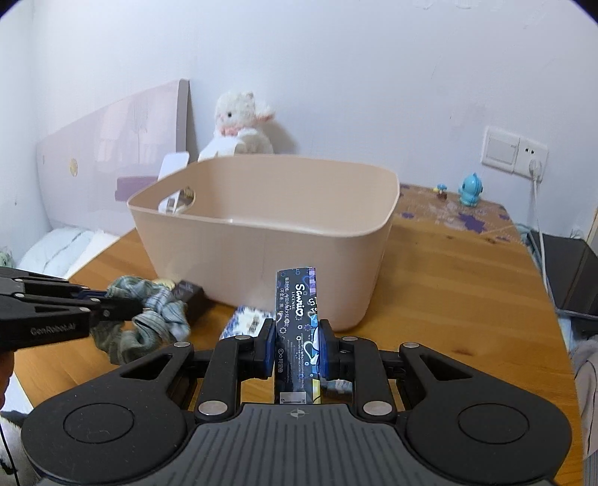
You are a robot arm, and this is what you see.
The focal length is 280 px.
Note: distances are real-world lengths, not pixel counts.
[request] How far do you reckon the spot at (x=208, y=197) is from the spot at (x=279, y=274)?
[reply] About 331 mm.
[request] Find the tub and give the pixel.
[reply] (x=262, y=262)
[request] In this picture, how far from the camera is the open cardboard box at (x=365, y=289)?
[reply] I'd need a view that shows the open cardboard box, and this one doesn't.
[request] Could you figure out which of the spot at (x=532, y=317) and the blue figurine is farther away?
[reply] The blue figurine is the farther one.
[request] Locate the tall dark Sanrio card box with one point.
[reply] (x=297, y=318)
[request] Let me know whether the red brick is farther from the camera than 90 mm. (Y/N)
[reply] I'd need a view that shows the red brick, and this one doesn't.
